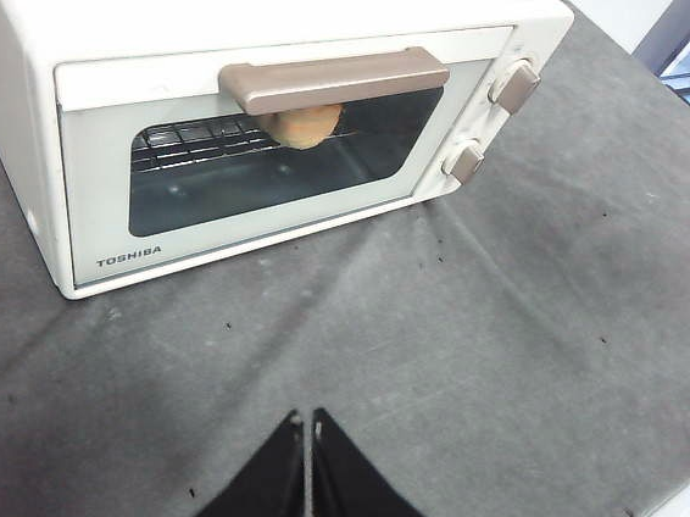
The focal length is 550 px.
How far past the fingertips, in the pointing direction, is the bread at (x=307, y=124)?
Something like 0.263 m.
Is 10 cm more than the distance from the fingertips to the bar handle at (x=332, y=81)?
No.
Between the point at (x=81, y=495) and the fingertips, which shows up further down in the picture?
In the picture, the point at (x=81, y=495) appears further down.
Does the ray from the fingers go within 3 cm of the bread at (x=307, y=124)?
No.
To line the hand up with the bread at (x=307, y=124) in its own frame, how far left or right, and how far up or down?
You'd move 0.001 m left and 0.048 m up.
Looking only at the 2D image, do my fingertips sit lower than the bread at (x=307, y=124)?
Yes.
